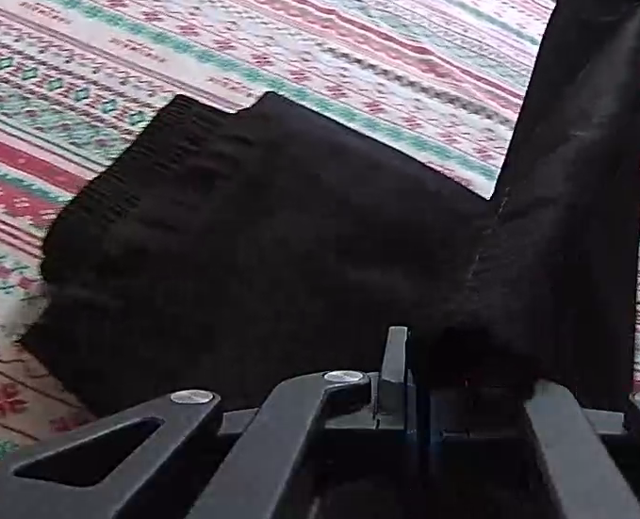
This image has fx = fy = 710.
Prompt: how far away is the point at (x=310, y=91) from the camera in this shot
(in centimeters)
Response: That's 45.2 cm.

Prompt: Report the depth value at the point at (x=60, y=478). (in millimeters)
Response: About 83 mm.

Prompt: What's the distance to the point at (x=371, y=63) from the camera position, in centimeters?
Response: Around 51.4 cm.

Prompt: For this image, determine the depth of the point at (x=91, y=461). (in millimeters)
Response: It's about 87 mm away.

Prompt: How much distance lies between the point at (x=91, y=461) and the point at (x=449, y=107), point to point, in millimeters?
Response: roughly 462 mm

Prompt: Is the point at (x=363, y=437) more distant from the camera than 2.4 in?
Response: Yes.

